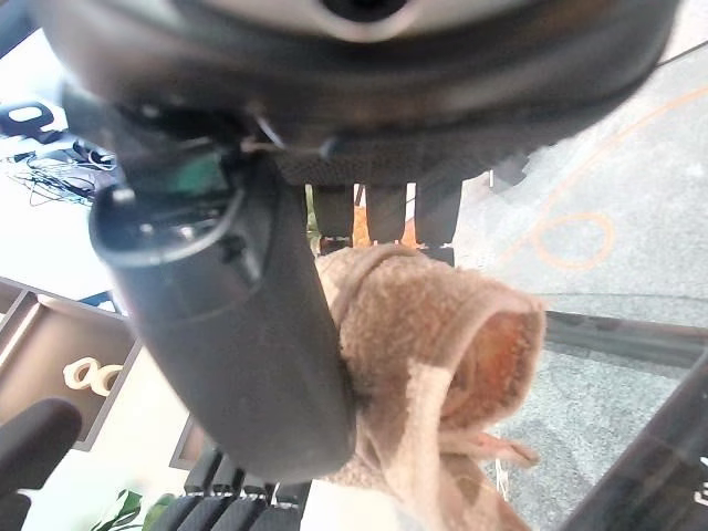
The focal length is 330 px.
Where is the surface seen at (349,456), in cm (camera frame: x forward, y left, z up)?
(8.2, 0.1, -4.4)

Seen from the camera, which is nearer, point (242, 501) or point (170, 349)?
point (170, 349)

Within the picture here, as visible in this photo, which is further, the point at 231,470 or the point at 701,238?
the point at 701,238

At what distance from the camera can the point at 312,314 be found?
7.0 centimetres

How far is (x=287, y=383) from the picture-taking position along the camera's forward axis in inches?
2.69

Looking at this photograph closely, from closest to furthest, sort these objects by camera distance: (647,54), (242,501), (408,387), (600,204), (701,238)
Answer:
(647,54), (408,387), (242,501), (701,238), (600,204)

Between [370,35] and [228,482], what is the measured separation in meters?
0.20

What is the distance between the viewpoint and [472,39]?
0.04 metres

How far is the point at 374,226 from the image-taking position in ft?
0.39

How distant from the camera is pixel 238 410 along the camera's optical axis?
6.8 cm

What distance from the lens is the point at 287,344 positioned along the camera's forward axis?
6.5 centimetres

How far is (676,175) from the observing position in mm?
524

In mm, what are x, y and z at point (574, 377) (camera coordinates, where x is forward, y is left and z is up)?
(504, -334, -154)

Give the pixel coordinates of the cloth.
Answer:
(426,366)

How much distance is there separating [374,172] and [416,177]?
0.01 metres

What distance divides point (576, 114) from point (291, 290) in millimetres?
56

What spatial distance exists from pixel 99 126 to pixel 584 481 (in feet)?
1.98

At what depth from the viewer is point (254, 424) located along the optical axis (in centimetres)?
7.1
